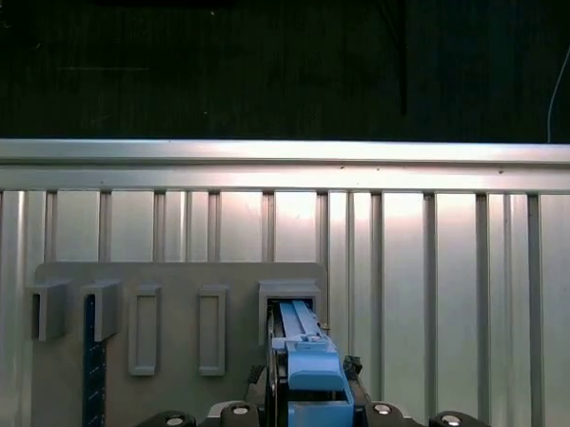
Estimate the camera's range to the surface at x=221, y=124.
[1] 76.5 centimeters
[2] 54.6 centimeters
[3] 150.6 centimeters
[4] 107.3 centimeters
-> 4
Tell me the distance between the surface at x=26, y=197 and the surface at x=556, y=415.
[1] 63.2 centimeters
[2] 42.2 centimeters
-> 2
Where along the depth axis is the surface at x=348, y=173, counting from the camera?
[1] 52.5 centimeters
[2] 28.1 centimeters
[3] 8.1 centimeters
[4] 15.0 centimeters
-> 2
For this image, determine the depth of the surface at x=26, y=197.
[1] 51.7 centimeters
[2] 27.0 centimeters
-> 2
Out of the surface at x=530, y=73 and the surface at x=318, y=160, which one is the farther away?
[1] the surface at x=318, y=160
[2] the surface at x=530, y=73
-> 2
